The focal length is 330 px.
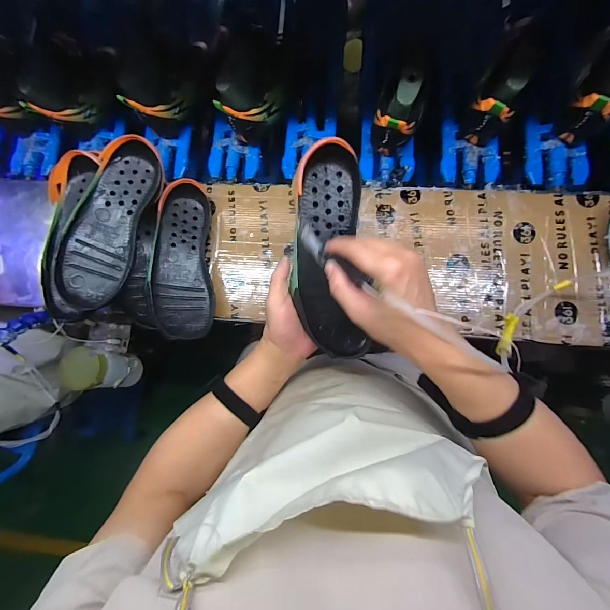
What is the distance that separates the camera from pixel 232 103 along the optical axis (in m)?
0.531

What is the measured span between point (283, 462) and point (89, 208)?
441 millimetres

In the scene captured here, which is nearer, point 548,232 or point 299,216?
point 299,216

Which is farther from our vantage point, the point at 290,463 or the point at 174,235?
the point at 174,235

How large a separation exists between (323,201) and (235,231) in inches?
8.26

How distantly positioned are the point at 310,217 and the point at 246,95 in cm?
29.2

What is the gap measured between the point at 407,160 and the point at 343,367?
0.388 m

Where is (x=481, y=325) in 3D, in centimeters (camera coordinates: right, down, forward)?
(26.8, 3.1, 49.7)

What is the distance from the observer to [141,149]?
0.486 m

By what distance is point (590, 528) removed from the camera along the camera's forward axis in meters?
0.265

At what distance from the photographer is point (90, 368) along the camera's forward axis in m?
0.559

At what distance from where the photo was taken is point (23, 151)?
66.3cm

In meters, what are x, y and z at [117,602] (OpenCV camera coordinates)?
(-0.118, 0.187, 0.206)

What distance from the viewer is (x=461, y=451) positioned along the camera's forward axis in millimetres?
297

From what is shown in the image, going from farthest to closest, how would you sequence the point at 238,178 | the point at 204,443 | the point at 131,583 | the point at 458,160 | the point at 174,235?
1. the point at 238,178
2. the point at 458,160
3. the point at 174,235
4. the point at 204,443
5. the point at 131,583

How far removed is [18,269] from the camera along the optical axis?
0.609 metres

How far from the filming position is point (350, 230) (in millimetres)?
399

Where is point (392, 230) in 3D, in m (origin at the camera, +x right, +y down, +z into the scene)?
(0.142, -0.120, 0.529)

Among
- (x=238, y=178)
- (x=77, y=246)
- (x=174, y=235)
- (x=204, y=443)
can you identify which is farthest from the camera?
(x=238, y=178)

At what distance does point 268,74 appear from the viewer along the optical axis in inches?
21.44

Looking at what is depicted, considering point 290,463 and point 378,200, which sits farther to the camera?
point 378,200

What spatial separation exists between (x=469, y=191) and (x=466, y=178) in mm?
58

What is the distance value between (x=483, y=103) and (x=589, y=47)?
25.3 centimetres
